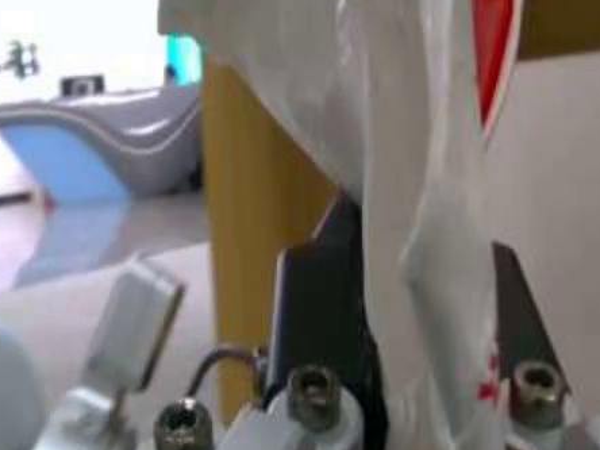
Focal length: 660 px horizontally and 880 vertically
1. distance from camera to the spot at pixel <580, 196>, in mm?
1037
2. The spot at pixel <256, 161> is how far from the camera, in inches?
27.0
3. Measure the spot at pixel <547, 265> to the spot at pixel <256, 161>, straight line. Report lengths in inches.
24.6
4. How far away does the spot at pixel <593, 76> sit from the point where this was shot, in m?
0.996
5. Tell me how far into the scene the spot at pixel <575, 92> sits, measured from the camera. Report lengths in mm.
1025
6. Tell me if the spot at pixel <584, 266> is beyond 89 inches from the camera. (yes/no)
no
